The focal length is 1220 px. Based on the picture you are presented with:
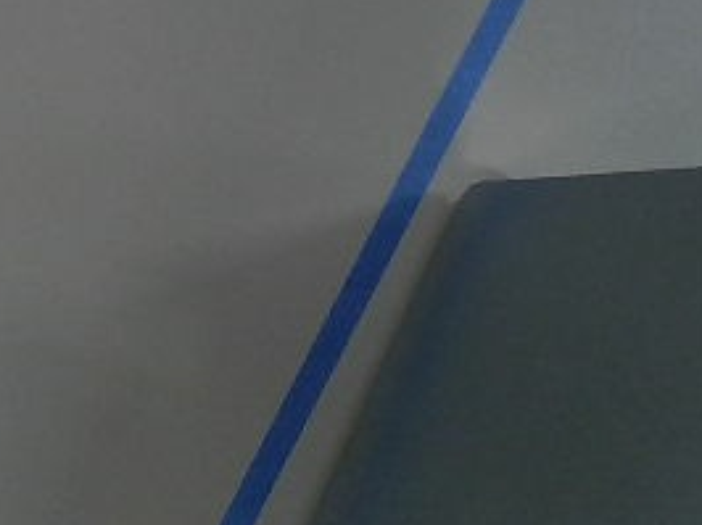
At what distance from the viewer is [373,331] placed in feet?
1.22

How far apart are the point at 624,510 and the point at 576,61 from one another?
0.20 m

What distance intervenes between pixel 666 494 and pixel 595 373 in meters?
0.04

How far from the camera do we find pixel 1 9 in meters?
0.33

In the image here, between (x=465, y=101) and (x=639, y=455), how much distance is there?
17.0 cm

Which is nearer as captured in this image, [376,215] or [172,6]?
[172,6]

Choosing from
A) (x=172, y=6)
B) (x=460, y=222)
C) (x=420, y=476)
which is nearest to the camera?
(x=420, y=476)

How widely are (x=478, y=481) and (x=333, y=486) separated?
0.09 metres

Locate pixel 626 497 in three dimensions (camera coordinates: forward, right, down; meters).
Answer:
(0.231, 0.051, 0.044)

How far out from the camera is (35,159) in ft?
1.11

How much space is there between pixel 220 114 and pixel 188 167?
0.059 feet

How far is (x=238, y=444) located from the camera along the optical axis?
0.36 meters

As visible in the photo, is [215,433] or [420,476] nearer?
[420,476]

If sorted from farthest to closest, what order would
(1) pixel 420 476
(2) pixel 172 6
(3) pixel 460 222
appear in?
1. (3) pixel 460 222
2. (2) pixel 172 6
3. (1) pixel 420 476

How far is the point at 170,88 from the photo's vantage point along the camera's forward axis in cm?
34.9

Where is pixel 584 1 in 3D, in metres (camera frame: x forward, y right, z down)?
(0.392, 0.073, -0.082)

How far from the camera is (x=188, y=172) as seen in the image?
1.155 ft

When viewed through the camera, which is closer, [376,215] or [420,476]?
[420,476]

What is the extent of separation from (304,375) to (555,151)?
0.351ft

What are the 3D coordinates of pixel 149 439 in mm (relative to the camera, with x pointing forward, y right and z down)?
(353, -59, 51)

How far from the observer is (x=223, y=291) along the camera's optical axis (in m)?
0.36

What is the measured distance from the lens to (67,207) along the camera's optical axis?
13.44 inches

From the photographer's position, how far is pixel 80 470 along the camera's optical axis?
0.35 metres
